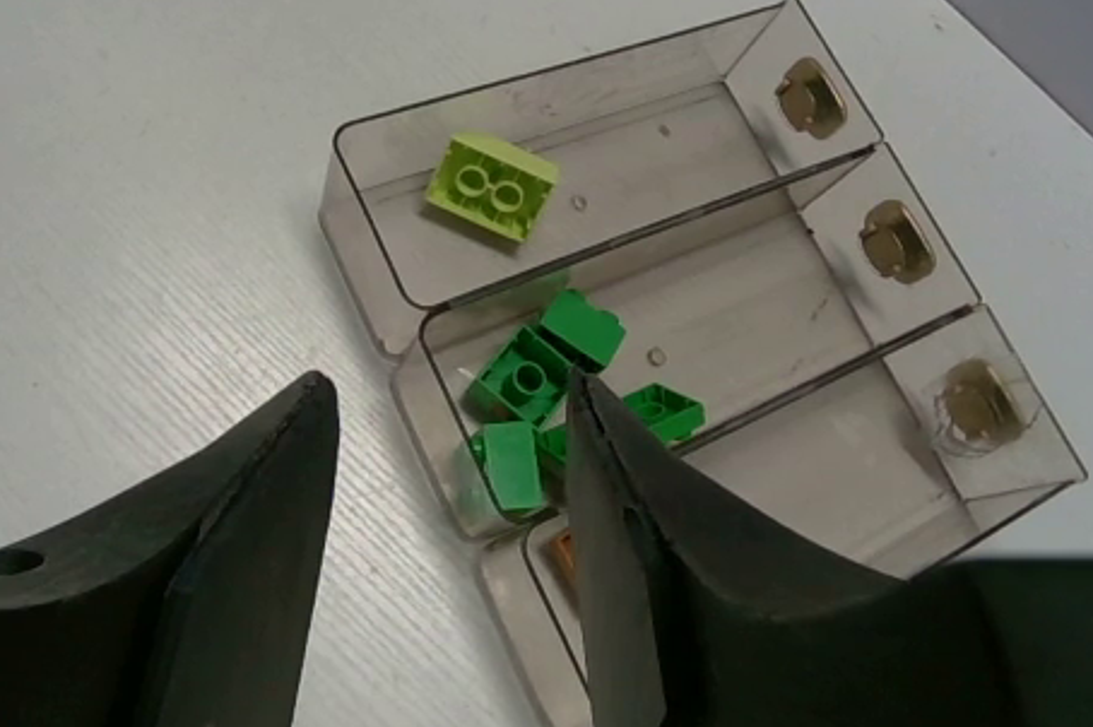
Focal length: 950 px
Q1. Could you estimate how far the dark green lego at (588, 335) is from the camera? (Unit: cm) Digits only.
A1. 36.9

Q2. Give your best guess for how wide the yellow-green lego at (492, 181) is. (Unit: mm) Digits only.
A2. 47

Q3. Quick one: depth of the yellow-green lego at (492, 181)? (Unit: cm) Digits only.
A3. 39.7

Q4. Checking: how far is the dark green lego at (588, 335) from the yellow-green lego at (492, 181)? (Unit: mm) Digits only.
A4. 79

